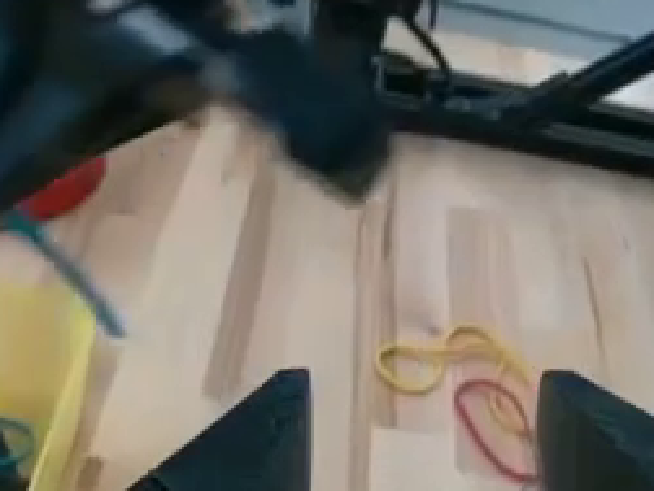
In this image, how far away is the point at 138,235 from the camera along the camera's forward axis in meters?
0.504

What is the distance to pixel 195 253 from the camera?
50.0 centimetres

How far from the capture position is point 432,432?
0.428 metres

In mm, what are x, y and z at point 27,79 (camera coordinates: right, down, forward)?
(-84, -46, 238)

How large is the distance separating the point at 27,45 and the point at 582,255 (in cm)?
41.8

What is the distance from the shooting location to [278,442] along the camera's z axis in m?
0.082

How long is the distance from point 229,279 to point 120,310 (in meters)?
0.065

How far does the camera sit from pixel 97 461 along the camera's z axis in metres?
0.385

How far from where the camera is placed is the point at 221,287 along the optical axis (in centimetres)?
48.3

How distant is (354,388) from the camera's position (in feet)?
1.448

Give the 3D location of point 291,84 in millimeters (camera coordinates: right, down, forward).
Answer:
(-9, -40, 209)

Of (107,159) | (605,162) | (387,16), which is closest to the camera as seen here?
(107,159)

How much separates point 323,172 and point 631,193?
47.2 cm

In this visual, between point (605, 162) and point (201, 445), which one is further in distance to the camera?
point (605, 162)

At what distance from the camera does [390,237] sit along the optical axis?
0.540 m

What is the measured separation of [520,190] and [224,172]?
211 mm

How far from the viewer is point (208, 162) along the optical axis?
569 mm

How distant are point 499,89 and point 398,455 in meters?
0.352

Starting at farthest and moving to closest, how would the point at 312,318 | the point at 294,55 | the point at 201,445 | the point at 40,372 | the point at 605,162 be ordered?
the point at 605,162 > the point at 312,318 > the point at 40,372 > the point at 294,55 > the point at 201,445

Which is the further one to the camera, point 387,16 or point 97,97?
point 387,16

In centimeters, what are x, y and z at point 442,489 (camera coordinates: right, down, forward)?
(5.6, 11.8, 40.3)

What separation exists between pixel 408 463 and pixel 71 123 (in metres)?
0.249

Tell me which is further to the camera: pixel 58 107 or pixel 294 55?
pixel 58 107
